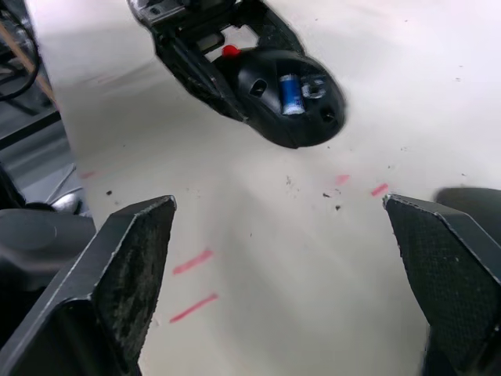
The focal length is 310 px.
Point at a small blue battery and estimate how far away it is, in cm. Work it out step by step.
Location: (290, 94)
Edges: (280, 95), (301, 93)
Size in the image = √((301 - 280)² + (95 - 93)²) = 21 px
True size ≈ 1.2 cm
Depth = focal length × true size / size in the image = 310 × 1.2 / 21 = 17.7 cm
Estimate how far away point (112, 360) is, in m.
0.061
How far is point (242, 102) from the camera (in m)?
0.188
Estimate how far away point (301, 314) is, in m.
0.123
